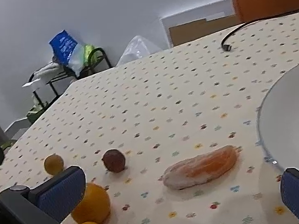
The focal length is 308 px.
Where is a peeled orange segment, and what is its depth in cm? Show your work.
Location: (200, 166)
Edge pixels: (163, 182), (238, 156)
Span in the image = √((238 − 163)² + (182 − 156)²) = 79 px
Actual span ≈ 7.2 cm
Depth = focal length × actual span ÷ span in the image = 308 × 7.2 ÷ 79 = 28.1 cm
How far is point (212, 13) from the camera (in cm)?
174.1
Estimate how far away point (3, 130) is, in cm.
259.3
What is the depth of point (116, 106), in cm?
47.8
